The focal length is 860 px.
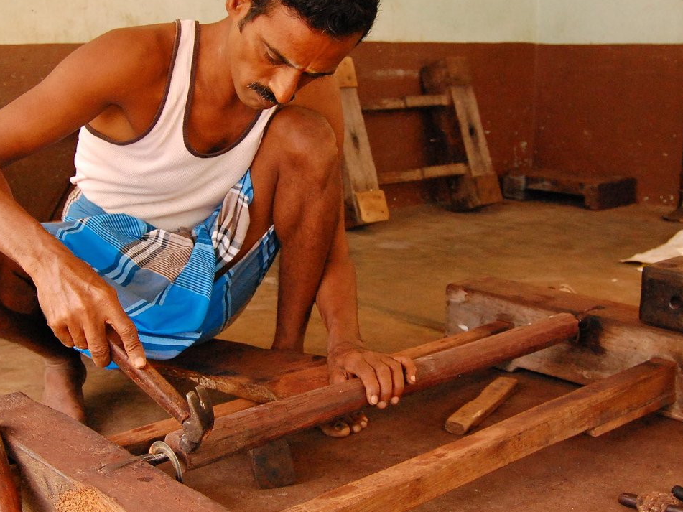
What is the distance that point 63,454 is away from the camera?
4.02ft

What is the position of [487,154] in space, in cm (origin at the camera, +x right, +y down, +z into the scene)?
(86, -60, 513)

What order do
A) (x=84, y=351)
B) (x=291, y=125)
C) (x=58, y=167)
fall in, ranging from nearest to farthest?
(x=84, y=351) < (x=291, y=125) < (x=58, y=167)

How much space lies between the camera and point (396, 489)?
127 centimetres

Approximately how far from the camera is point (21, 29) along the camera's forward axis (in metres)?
3.53

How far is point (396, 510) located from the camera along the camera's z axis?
1.29 meters

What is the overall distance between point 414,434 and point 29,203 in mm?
2298

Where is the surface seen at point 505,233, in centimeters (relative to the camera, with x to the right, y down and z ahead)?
(82, -11, 435)

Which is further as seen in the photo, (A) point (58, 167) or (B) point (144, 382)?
(A) point (58, 167)

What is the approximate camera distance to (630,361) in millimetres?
2004

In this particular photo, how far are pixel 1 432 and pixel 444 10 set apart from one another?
432 cm

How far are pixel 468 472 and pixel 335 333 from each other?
0.55 meters

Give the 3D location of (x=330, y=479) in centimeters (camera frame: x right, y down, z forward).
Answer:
(-2, 45, 172)

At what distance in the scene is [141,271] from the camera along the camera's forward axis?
184cm

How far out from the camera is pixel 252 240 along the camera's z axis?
79.4 inches

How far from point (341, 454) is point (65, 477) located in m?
0.78

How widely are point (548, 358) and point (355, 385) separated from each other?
0.81 meters

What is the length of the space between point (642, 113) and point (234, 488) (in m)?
4.14

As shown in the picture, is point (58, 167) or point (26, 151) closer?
point (26, 151)

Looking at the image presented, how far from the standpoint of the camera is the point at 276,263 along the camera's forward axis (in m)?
3.94

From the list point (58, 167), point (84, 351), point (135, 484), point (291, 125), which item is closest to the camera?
point (135, 484)

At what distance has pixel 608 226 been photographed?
4510mm

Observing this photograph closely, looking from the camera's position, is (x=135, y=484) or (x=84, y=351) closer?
(x=135, y=484)
